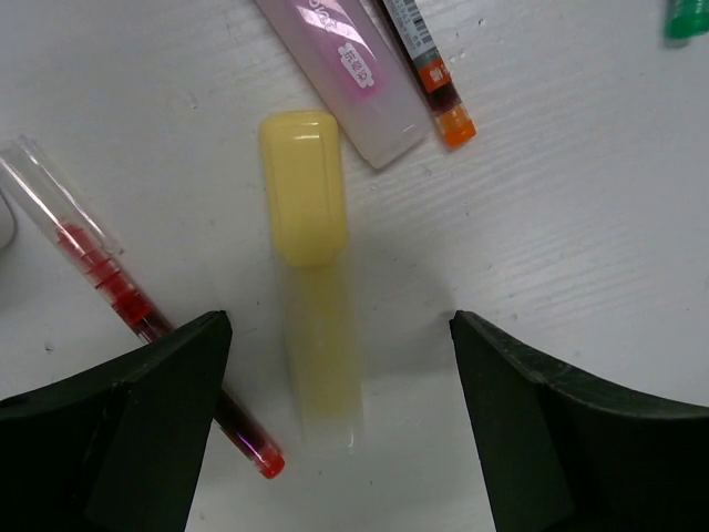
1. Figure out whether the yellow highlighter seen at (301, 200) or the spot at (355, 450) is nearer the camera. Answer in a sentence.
For the spot at (355, 450) versus the yellow highlighter seen at (301, 200), closer to the camera is the yellow highlighter seen at (301, 200).
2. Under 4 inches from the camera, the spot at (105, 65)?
no
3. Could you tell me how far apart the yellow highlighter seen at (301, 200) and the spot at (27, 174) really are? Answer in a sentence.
The 3D distance between the yellow highlighter seen at (301, 200) and the spot at (27, 174) comes to 3.5 inches.
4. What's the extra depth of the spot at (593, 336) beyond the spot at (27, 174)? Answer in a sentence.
Along the optical axis, the spot at (593, 336) is offset behind the spot at (27, 174) by 0.9 inches.
